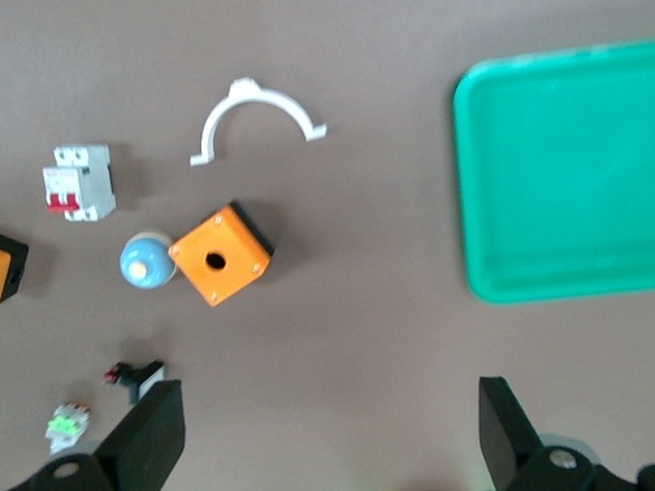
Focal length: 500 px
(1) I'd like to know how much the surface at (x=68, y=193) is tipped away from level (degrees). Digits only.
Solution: 13
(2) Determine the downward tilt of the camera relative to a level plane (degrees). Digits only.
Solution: 69
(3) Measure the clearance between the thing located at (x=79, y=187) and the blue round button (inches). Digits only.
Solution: 1.4
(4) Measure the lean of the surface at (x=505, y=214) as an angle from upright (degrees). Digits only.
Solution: 89
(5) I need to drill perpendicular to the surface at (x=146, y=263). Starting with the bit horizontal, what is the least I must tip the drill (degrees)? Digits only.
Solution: 84
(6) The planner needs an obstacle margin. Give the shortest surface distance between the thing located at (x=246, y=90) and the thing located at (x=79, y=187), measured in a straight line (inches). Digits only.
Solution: 3.8
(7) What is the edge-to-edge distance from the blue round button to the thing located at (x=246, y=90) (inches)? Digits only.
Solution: 3.7
